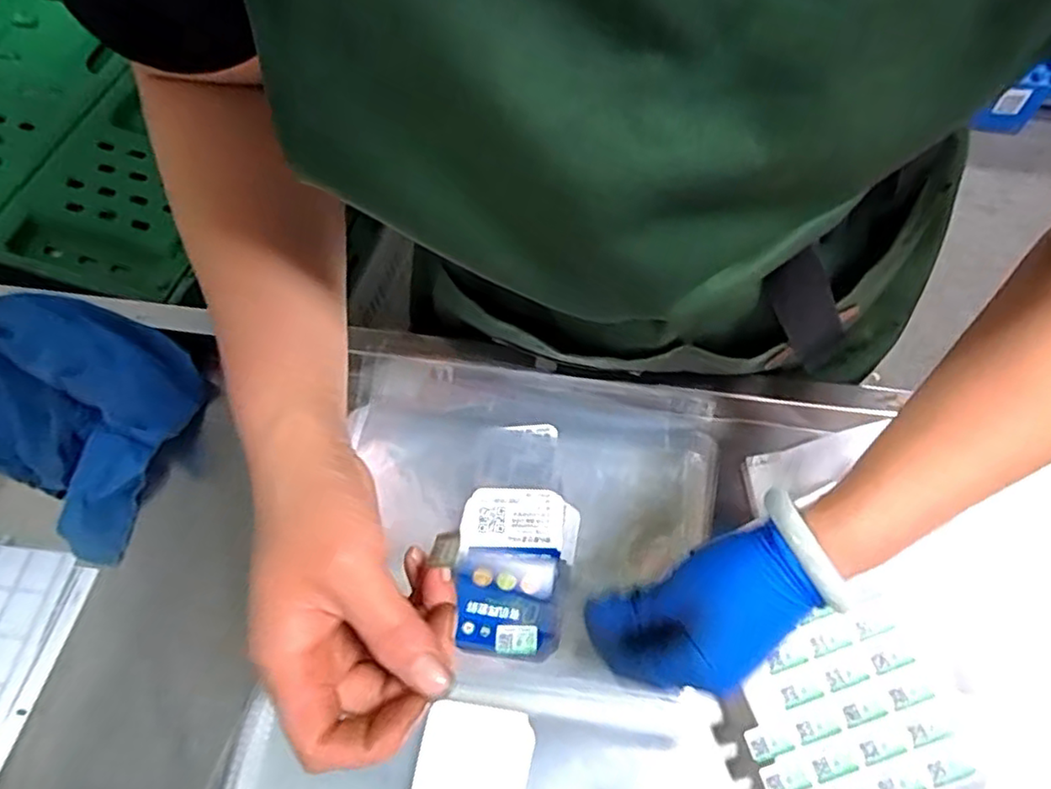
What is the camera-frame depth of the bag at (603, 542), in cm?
44.8
